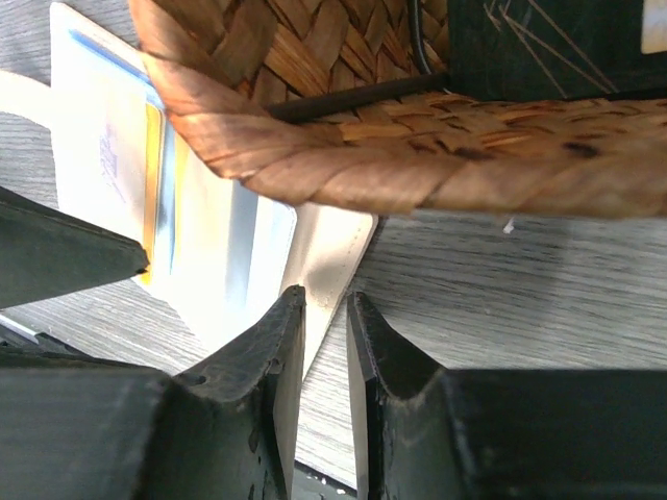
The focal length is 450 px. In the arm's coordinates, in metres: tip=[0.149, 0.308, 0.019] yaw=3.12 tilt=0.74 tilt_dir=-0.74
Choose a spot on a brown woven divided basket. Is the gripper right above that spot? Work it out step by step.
Brown woven divided basket: at (606, 158)
Where the gripper would land: (331, 297)
Offset right in the picture: about 0.075 m
Offset up in the picture: about 0.070 m
Picture right, in the arm's axes = (cos(yaw), sin(yaw)) = (cos(3.12), sin(3.12)) = (-1.000, 0.022)
Picture up, in the arm's axes = (-sin(yaw), cos(yaw)) = (-0.022, -1.000)
Move = offset right * picture right + offset up * picture up = 0.075 * (-1.000, 0.022) + 0.070 * (-0.022, -1.000) = (-0.077, -0.068) m
Target = tip + move = (0.149, 0.308) + (-0.077, -0.068) = (0.072, 0.240) m
Distance to move = sqrt((-0.077)^2 + (-0.068)^2) = 0.103 m
Lined up (within 0.02 m)? 0.103 >= 0.02, so no
